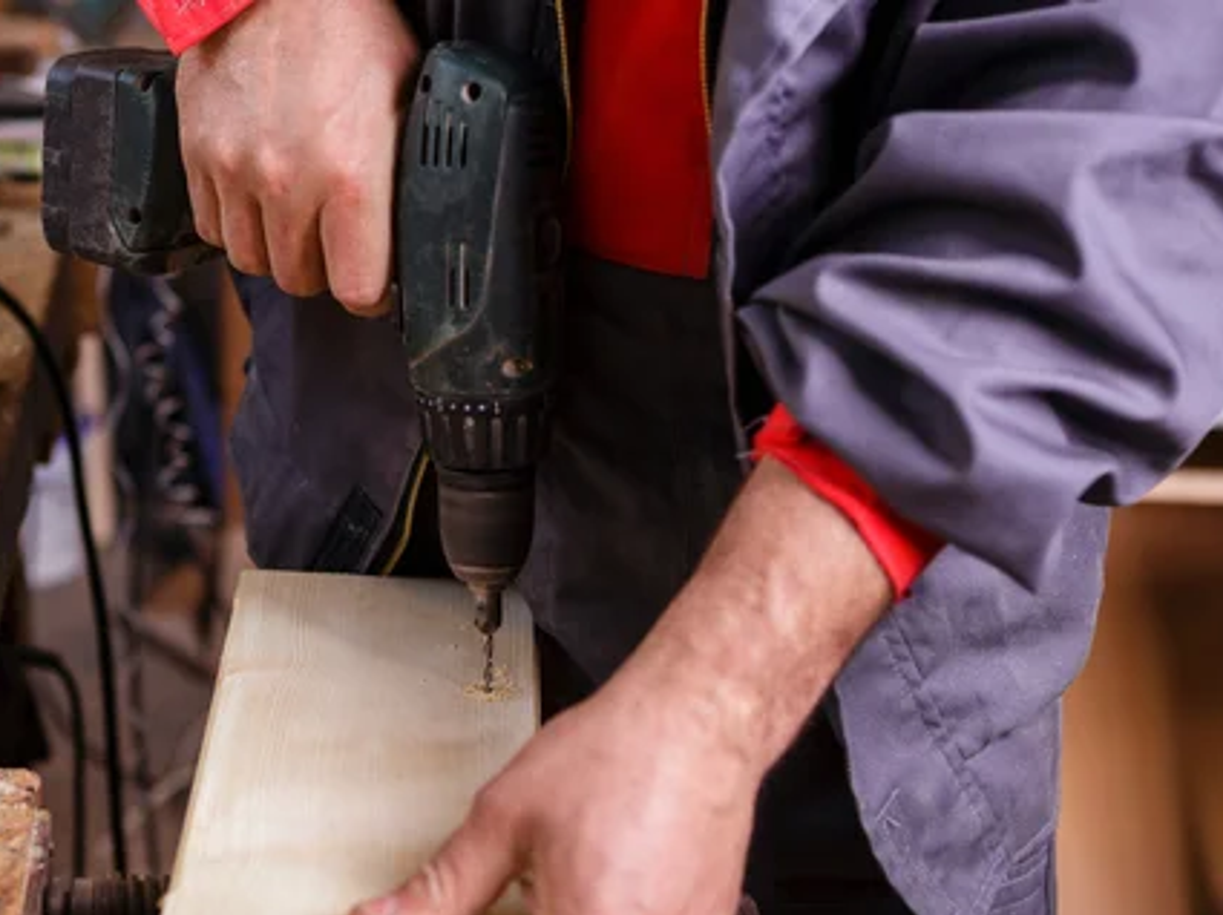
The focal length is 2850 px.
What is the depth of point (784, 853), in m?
1.144
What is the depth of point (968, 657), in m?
1.068
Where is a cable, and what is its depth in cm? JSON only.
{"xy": [87, 565], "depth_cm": 160.7}
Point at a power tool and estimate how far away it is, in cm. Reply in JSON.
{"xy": [435, 234], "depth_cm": 103.2}
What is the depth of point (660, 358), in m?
1.088
